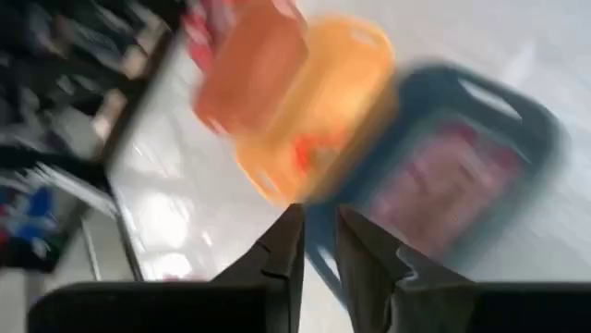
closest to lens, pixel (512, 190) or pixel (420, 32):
pixel (512, 190)
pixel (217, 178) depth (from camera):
39 centimetres
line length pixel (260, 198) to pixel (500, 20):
27 centimetres
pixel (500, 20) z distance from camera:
23 centimetres
